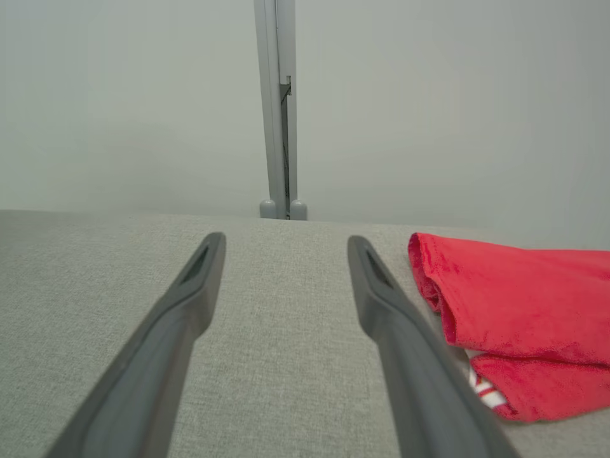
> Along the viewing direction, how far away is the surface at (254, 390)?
8.1 in
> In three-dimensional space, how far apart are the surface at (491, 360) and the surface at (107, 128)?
29.9 in
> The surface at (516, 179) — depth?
23.8 in
